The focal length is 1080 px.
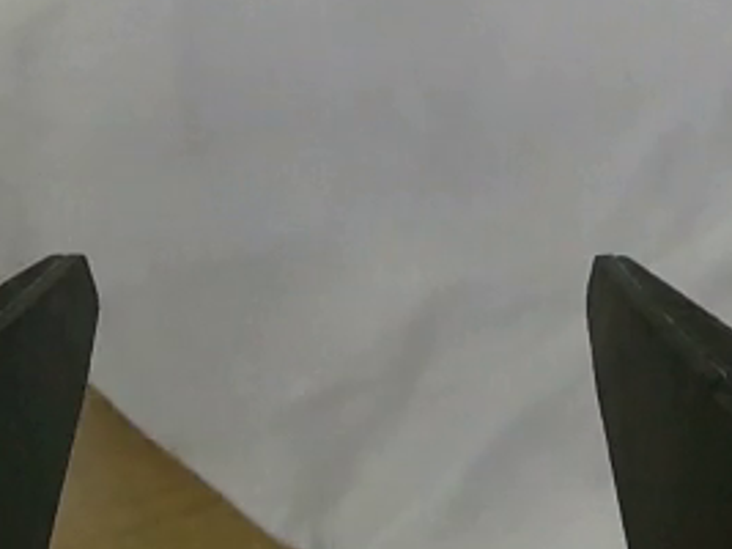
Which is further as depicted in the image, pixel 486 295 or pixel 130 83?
pixel 486 295

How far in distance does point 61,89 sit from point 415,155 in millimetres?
77

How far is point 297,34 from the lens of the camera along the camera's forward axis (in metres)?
0.226

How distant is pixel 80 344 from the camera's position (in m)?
0.148

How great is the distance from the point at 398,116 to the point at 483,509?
9.4 centimetres

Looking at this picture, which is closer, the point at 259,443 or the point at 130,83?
the point at 130,83

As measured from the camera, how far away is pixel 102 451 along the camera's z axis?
0.242m

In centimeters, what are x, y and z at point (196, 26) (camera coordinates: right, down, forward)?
(-3.6, -5.2, 22.2)

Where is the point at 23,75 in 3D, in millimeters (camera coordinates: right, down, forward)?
(-70, -41, 218)

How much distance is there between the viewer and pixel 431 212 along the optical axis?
24.1 cm

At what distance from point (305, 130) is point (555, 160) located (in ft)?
0.189

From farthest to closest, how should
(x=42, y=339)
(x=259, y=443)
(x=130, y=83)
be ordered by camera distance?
(x=259, y=443), (x=130, y=83), (x=42, y=339)

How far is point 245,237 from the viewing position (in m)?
0.235

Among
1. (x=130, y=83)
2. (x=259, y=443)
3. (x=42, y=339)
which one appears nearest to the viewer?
(x=42, y=339)

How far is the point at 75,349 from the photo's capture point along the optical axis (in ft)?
0.474

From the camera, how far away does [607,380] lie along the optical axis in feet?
0.471

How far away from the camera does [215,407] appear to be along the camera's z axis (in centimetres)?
24.2

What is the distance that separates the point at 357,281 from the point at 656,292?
12.1 cm

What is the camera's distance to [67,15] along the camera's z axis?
0.217m

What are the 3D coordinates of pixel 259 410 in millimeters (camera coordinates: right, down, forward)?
(-24, 29, 244)

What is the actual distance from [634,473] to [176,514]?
144 mm

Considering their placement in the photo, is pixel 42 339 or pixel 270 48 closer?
pixel 42 339

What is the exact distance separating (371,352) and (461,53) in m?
0.070
